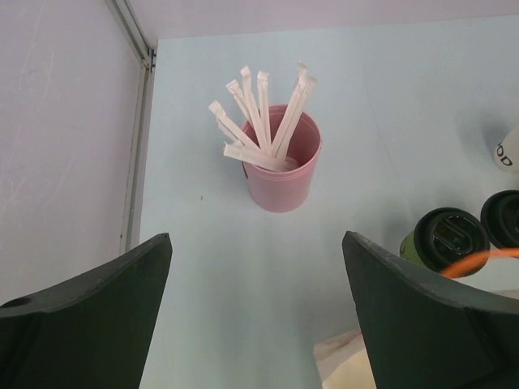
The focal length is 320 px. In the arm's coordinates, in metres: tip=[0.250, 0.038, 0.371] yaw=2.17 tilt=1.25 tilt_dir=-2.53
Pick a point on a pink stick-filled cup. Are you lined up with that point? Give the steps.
Pink stick-filled cup: pixel (278, 192)
Where the gripper would land if lowered straight down: (278, 293)
Gap right in the image ≈ 0.006 m
Gap up in the image ≈ 0.134 m
Image right, in the arm's axes = (cos(yaw), sin(yaw)) = (cos(2.17), sin(2.17)) = (-0.564, 0.826)
Image up, in the arm's axes = (-sin(yaw), cos(yaw)) = (-0.826, -0.564)
Move = gap right * image right + gap up * image up = 0.006 * (-0.564, 0.826) + 0.134 * (-0.826, -0.564) = (-0.114, -0.071) m
Goal = tip + move = (0.250, 0.038) + (-0.114, -0.071) = (0.136, -0.033) m
Length of the move = sqrt((-0.114)^2 + (-0.071)^2) = 0.134 m
Lined up (within 0.02 m)? 0.134 >= 0.02, so no
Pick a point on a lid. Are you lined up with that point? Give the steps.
Lid: pixel (499, 212)
Where the gripper would land if lowered straight down: (278, 293)
Gap right in the image ≈ 0.287 m
Gap up in the image ≈ 0.086 m
Image right, in the arm's axes = (cos(yaw), sin(yaw)) = (cos(2.17), sin(2.17)) = (-0.564, 0.826)
Image up, in the arm's axes = (-sin(yaw), cos(yaw)) = (-0.826, -0.564)
Move = gap right * image right + gap up * image up = 0.287 * (-0.564, 0.826) + 0.086 * (-0.826, -0.564) = (-0.233, 0.189) m
Goal = tip + move = (0.250, 0.038) + (-0.233, 0.189) = (0.017, 0.227) m
Length of the move = sqrt((-0.233)^2 + 0.189^2) = 0.300 m
Lined up (within 0.02 m)? 0.300 >= 0.02, so no
